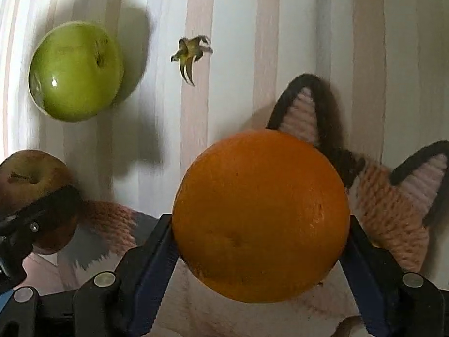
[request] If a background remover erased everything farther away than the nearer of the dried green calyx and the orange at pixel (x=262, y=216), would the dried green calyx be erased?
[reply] yes
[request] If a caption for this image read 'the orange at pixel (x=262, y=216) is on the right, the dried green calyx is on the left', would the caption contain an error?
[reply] no
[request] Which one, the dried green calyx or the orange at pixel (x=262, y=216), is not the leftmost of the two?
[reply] the orange
